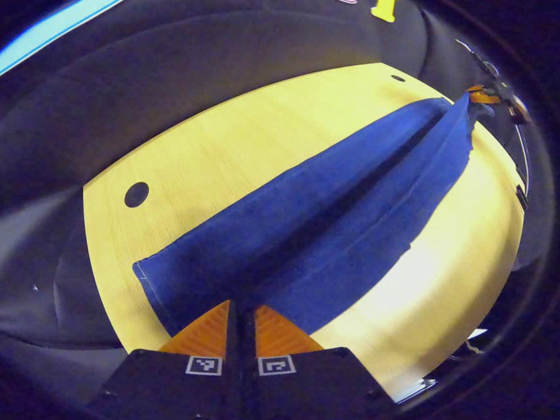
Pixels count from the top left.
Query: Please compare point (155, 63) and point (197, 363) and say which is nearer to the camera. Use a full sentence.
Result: Comparing point (155, 63) and point (197, 363), the smaller distance from the camera belongs to point (197, 363).
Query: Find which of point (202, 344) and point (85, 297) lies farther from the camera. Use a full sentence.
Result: Between point (202, 344) and point (85, 297), the more distant from the lens is point (85, 297).
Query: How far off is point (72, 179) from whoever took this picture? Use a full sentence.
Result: From the look of it, point (72, 179) is 24.2 centimeters from the camera.
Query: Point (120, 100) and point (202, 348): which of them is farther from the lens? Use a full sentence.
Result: Between point (120, 100) and point (202, 348), the more distant from the lens is point (120, 100).
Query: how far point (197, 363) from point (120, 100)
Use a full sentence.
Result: The distance of point (197, 363) from point (120, 100) is about 36.2 centimeters.
